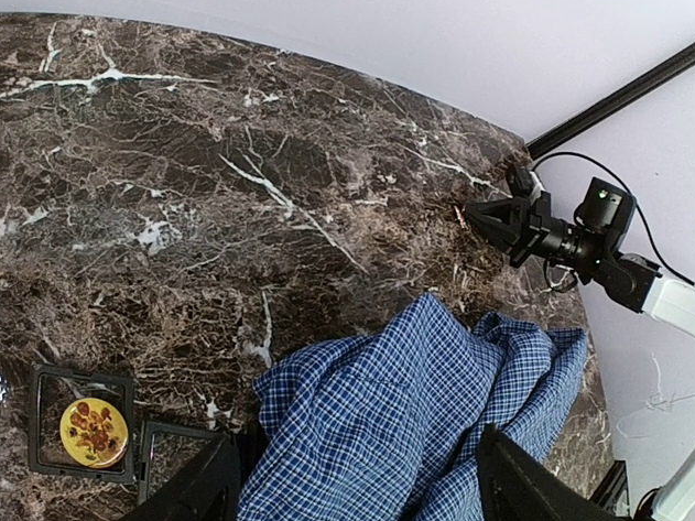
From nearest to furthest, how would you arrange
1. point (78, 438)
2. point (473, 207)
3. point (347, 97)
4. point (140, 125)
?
1. point (78, 438)
2. point (140, 125)
3. point (347, 97)
4. point (473, 207)

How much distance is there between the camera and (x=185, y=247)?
262 millimetres

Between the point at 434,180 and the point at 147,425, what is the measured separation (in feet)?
1.352

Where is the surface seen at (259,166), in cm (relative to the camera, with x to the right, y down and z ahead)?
(-7.8, -8.3, 32.3)

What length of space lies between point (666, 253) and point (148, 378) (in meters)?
0.804

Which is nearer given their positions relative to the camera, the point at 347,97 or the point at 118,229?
the point at 118,229

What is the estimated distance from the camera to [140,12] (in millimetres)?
288

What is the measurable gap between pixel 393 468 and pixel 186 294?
189 millimetres

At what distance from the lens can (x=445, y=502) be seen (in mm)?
237

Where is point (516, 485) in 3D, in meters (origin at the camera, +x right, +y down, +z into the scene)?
(0.039, 0.052, 0.070)

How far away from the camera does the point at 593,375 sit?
0.572m

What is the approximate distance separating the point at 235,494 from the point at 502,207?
18.16 inches

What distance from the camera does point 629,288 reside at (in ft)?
1.212

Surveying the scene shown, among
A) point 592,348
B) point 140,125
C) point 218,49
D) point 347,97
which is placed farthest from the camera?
point 592,348

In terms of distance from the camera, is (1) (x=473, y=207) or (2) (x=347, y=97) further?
(1) (x=473, y=207)

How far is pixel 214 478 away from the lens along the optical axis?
0.078m

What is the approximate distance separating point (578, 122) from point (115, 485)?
2.988 ft

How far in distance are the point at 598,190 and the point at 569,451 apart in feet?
1.264

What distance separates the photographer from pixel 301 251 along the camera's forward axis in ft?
1.044

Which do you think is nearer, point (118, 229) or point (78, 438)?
point (78, 438)

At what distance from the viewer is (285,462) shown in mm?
186

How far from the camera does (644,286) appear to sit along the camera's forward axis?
1.182 feet

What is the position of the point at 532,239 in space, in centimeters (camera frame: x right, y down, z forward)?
(22.6, -2.5, 42.4)
